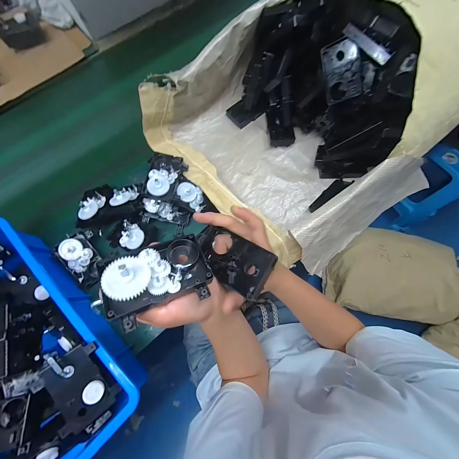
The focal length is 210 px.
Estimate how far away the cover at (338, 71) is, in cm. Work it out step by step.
Edges: (338, 40), (347, 99)
Actual size: about 11.7 cm
Size in the image = sqrt((347 - 338)^2 + (99 - 40)^2) = 60 px
Depth = focal length * actual size / size in the image = 210 * 11.7 / 60 = 41.0 cm
